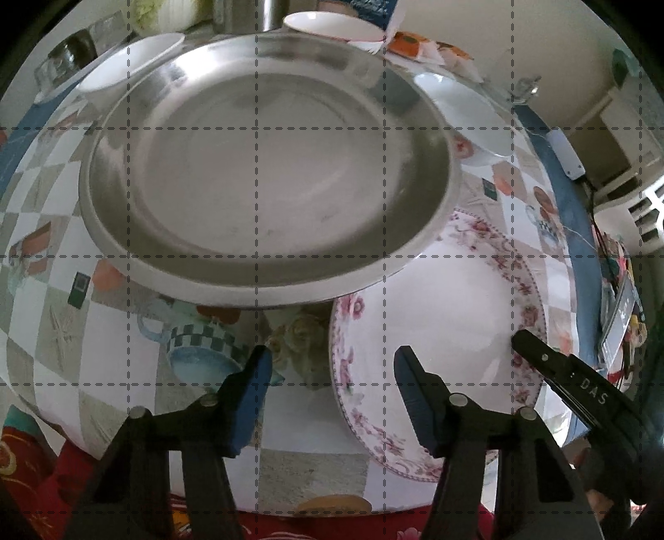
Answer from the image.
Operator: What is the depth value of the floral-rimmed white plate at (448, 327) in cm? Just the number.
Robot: 16.0
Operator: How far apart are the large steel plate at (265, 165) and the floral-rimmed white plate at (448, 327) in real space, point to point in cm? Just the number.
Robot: 15.8
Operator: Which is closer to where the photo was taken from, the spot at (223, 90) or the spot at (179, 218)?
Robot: spot at (179, 218)
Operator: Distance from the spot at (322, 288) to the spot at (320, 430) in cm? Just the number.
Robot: 9.1
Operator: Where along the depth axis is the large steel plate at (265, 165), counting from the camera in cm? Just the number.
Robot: 13.7
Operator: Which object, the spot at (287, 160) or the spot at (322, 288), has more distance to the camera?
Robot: spot at (287, 160)
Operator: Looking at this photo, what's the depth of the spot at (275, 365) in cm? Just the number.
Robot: 13.6
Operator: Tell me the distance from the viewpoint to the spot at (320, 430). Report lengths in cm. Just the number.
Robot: 13.1
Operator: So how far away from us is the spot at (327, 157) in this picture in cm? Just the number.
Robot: 14.6
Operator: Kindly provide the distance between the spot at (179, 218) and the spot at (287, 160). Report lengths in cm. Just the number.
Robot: 7.3
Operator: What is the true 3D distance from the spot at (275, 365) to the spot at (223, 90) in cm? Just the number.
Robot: 20.7
